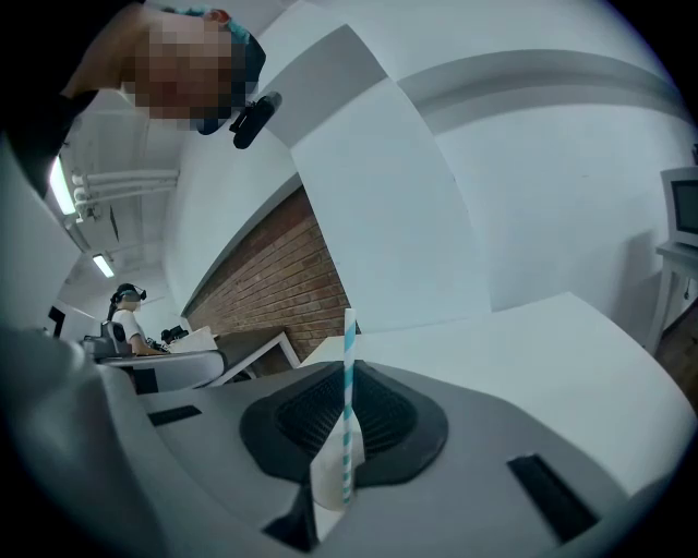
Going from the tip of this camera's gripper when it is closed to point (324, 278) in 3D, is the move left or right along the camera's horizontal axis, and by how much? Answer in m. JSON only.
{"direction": "left", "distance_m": 0.114}

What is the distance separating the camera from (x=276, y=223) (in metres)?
0.85

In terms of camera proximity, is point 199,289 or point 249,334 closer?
point 249,334

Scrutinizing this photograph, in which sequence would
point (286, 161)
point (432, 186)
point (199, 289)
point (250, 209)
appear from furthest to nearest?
point (199, 289), point (250, 209), point (286, 161), point (432, 186)

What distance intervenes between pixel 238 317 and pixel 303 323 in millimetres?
920

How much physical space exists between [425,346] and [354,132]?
1.961ft

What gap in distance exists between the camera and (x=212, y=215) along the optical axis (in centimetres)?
92.5

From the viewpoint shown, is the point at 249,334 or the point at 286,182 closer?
the point at 286,182

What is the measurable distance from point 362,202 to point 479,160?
42.8cm

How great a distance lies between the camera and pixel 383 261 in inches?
17.51

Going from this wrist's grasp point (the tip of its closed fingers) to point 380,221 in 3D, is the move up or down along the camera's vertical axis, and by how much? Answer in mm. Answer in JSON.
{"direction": "up", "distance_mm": 204}

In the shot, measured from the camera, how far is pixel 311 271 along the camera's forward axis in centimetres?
82.4

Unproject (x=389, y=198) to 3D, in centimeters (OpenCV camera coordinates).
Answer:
(10.4, -20.4, 39.0)

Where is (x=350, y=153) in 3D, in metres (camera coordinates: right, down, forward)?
(0.004, -0.352, 0.397)

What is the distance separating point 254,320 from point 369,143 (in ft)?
4.66

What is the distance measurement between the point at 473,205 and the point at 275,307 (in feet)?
3.88

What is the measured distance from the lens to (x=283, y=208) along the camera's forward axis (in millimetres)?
796

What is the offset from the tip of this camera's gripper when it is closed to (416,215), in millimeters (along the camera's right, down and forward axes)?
(171, -209, 267)

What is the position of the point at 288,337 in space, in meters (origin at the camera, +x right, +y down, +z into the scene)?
(-0.426, 0.413, 1.086)

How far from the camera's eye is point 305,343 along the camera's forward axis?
1.02 m

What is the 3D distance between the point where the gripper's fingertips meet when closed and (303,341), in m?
1.02

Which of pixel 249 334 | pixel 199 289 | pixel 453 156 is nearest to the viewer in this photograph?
pixel 453 156

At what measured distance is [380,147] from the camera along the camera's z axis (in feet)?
1.18

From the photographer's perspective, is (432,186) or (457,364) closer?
(457,364)

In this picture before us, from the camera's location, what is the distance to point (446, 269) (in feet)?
1.23

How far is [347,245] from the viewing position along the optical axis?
0.48m

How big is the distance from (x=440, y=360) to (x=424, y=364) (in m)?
0.03
